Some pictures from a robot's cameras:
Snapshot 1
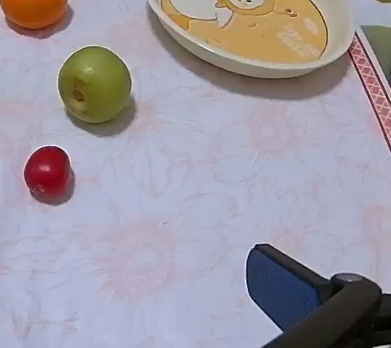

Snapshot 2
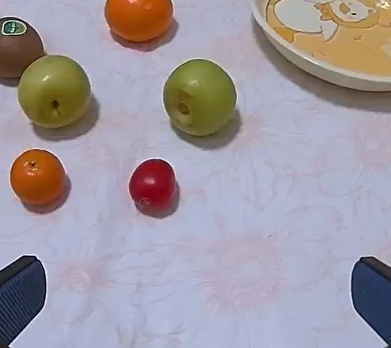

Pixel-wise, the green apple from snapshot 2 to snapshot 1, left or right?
Left.
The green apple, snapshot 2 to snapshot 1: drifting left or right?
Left.
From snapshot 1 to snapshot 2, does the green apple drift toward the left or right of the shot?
Right.
